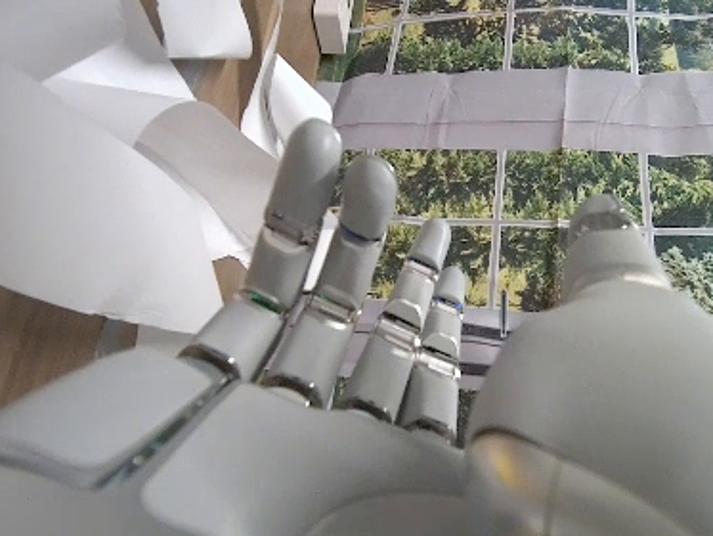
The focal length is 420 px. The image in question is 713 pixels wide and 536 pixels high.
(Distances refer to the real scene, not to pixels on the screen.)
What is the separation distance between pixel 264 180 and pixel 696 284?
0.509 meters

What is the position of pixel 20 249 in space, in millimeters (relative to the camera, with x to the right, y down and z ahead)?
(-143, -6, 210)

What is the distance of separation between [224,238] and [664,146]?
1.936 ft

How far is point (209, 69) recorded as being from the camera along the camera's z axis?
45.0 cm

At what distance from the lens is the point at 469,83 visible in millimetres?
695

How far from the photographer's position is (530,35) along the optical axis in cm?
70.8

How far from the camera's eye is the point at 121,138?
22.1cm

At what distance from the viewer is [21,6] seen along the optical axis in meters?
0.197

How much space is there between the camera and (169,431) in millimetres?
67

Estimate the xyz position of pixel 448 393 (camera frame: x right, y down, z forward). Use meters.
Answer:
(0.028, 0.035, 0.122)

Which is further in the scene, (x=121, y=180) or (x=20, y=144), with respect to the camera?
(x=121, y=180)

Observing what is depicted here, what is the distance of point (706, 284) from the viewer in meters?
0.461

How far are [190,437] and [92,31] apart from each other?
0.652 feet

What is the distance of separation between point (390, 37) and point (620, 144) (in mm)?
443

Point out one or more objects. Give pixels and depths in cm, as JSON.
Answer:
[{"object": "white strip", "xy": [31, 161], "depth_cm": 19.4}]

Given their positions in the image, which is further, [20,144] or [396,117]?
[396,117]

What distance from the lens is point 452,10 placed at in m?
0.791

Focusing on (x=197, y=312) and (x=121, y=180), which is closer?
(x=121, y=180)
